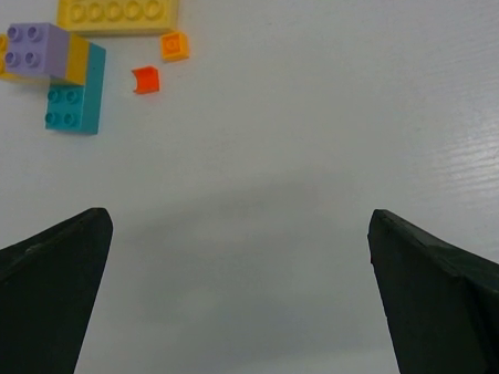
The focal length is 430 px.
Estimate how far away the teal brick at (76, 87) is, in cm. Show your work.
Physical size ≈ 3.3 cm
Edge pixels: (53, 85), (101, 90)
Apparent size = √((101 - 53)² + (90 - 85)²) = 48 px
Distance from the camera = focal length × physical size / apparent size = 430 × 3.3 / 48 = 29.6 cm
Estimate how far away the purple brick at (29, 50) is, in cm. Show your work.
Physical size ≈ 3.6 cm
Edge pixels: (8, 49), (68, 52)
Apparent size = √((68 - 8)² + (52 - 49)²) = 60 px
Distance from the camera = focal length × physical size / apparent size = 430 × 3.6 / 60 = 25.8 cm
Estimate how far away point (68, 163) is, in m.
0.324
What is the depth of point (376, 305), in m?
0.252
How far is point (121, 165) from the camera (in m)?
0.310
